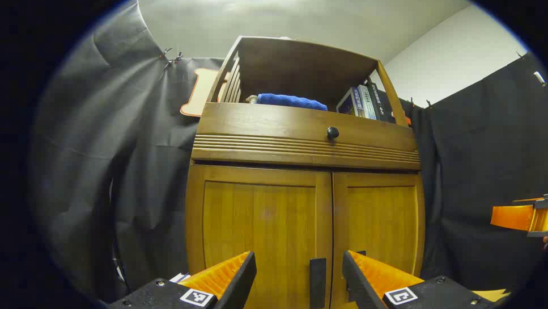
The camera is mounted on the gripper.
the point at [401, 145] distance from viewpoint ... 37.6 centimeters
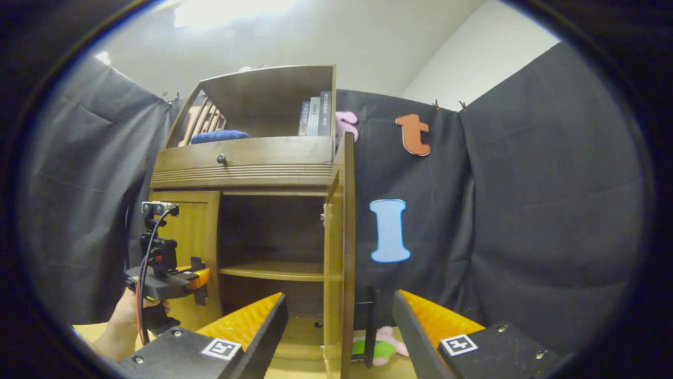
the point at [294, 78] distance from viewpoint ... 70.8 centimeters
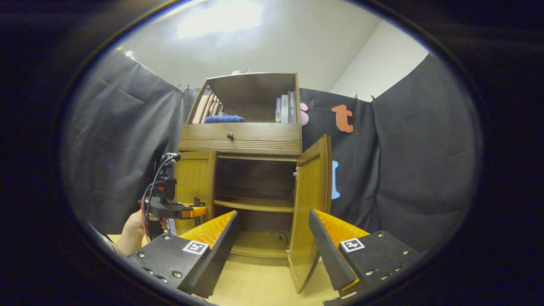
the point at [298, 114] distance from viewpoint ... 56.9 centimeters
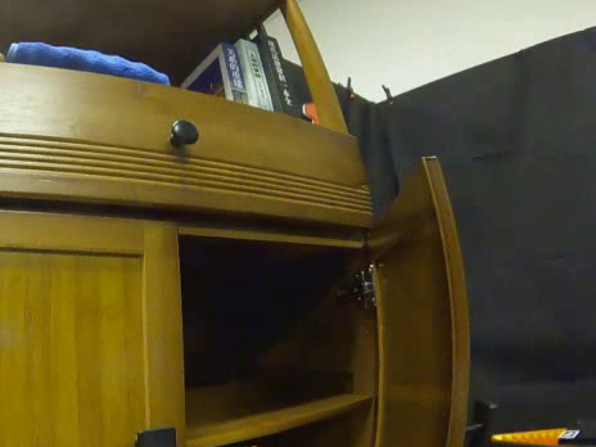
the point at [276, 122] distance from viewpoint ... 45.6 centimeters
